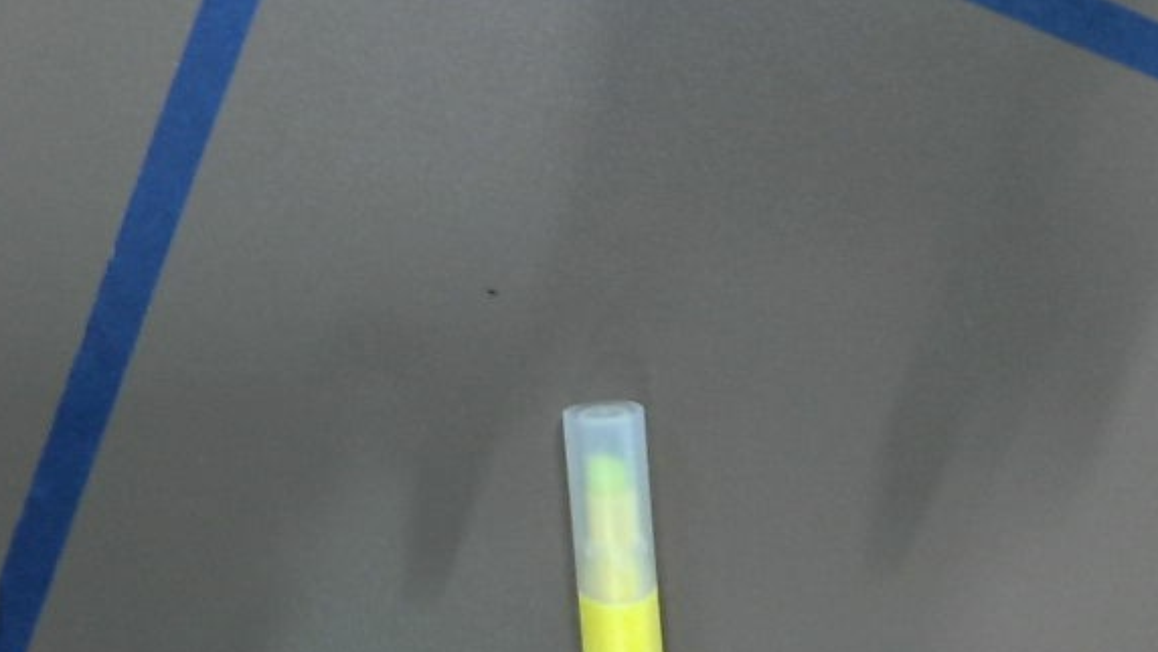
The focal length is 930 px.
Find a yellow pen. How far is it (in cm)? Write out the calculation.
Position in the image: (604, 436)
Endpoints: (580, 593), (657, 586)
Span in the image = √((657 - 580)² + (593 - 586)²) = 77 px
True span ≈ 1.5 cm
Depth = focal length × true span / span in the image = 930 × 1.5 / 77 = 18.1 cm
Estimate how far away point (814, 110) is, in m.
0.18
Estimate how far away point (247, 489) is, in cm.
18.4
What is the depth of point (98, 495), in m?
0.18
